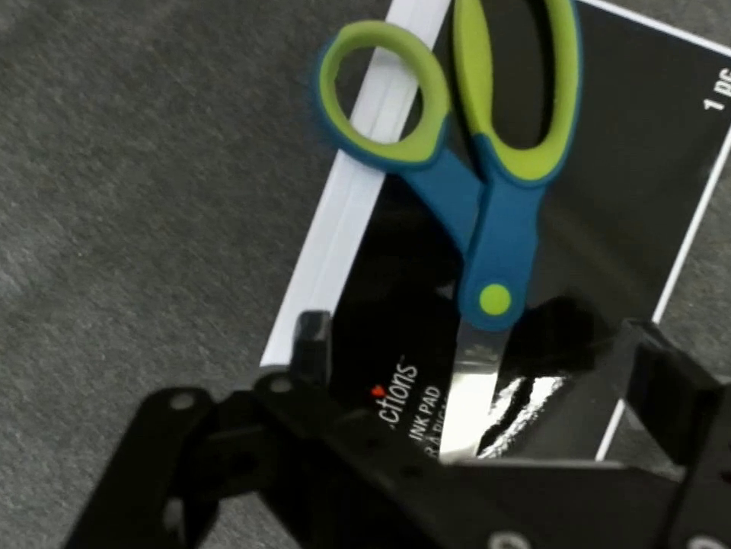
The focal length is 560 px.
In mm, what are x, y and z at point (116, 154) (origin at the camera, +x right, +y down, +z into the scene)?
(-90, -43, 204)

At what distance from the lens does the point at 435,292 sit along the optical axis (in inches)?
7.44

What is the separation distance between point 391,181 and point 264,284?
0.201 ft

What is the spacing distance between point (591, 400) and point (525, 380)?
25mm

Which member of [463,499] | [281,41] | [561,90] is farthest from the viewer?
[281,41]

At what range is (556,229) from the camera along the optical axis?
0.188 metres

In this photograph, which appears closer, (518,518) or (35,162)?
(518,518)

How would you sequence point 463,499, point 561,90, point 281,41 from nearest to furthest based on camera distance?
point 463,499
point 561,90
point 281,41

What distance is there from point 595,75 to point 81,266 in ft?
0.629

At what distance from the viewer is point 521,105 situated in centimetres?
18.1

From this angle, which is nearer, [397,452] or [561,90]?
[397,452]

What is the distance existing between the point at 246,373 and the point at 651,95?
6.72 inches

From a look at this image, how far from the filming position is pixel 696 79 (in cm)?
18.2

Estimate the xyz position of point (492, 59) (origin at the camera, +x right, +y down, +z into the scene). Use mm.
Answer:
(41, -69, 180)

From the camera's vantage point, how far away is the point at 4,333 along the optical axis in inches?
8.20

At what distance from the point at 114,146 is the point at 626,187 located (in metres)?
0.180

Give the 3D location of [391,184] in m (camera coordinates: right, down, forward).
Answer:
(0.009, -0.030, 0.186)

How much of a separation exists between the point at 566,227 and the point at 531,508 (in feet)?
0.405

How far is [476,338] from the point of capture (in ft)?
0.626

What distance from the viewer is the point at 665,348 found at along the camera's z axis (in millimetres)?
138

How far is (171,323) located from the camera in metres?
0.208

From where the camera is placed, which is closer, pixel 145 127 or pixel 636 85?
pixel 636 85

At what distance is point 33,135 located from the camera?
20.4cm
